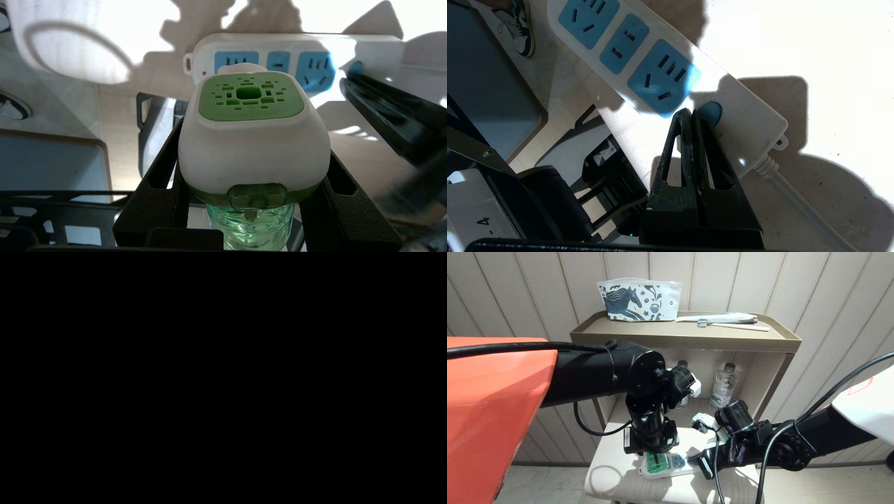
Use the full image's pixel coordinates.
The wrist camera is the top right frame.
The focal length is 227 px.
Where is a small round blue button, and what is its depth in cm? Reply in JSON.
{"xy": [710, 112], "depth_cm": 12.9}
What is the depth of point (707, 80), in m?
0.13
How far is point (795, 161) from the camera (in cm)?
13.6
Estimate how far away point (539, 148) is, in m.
1.22
